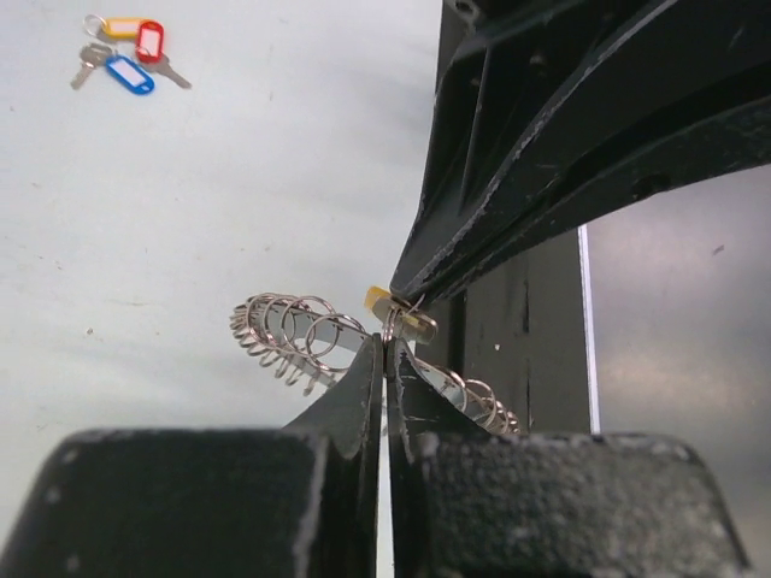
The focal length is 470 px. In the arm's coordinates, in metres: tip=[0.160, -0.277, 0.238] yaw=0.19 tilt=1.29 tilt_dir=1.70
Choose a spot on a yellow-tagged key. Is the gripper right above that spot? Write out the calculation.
Yellow-tagged key: at (418, 328)
Spot straight below the gripper: (324, 431)
Gap right in the picture ≈ 0.013 m
Gap up in the picture ≈ 0.009 m
Picture right, in the arm's axes = (cos(yaw), sin(yaw)) = (cos(0.19), sin(0.19)) = (0.982, 0.189)
Picture up, in the arm's axes = (-sin(yaw), cos(yaw)) = (-0.189, 0.982)
Move = gap right × picture right + gap up × picture up = 0.013 × (0.982, 0.189) + 0.009 × (-0.189, 0.982) = (0.011, 0.011) m
New position = tip + move = (0.160, -0.277) + (0.011, 0.011) = (0.171, -0.266) m
Length of the move = √(0.011² + 0.011²) = 0.016 m
Lined up (within 0.02 m)? 0.016 < 0.02, so yes
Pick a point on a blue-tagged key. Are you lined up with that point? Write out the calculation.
Blue-tagged key: at (122, 66)
Spot straight below the gripper: (324, 431)
Gap right in the picture ≈ -0.202 m
Gap up in the picture ≈ 0.316 m
Picture right, in the arm's axes = (cos(yaw), sin(yaw)) = (cos(0.19), sin(0.19)) = (0.982, 0.189)
Picture up, in the arm's axes = (-sin(yaw), cos(yaw)) = (-0.189, 0.982)
Move = gap right × picture right + gap up × picture up = -0.202 × (0.982, 0.189) + 0.316 × (-0.189, 0.982) = (-0.258, 0.272) m
New position = tip + move = (0.160, -0.277) + (-0.258, 0.272) = (-0.098, -0.005) m
Length of the move = √((-0.258)² + 0.272²) = 0.375 m
Lined up (within 0.02 m)? 0.375 ≥ 0.02, so no
